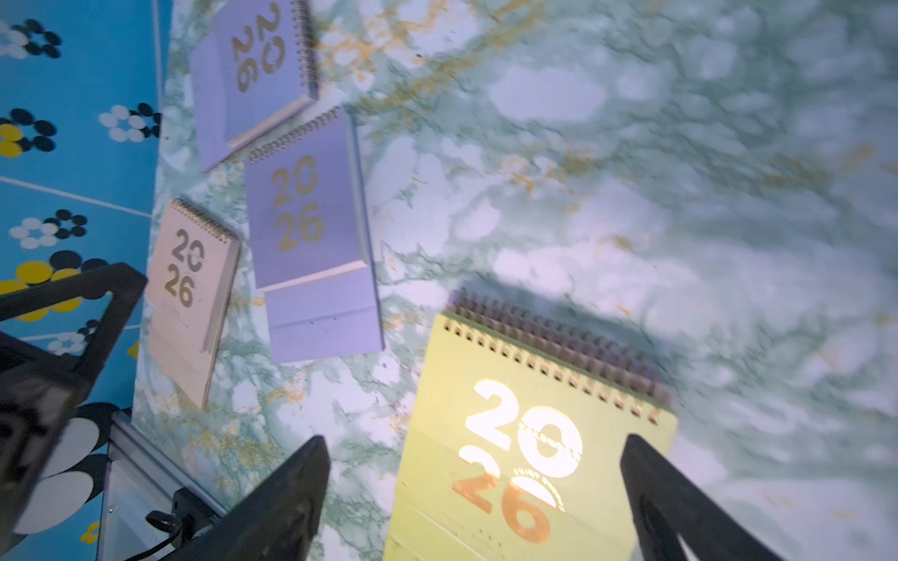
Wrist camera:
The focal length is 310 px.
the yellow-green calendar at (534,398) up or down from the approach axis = down
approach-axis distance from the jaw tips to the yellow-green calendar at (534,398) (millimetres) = 73
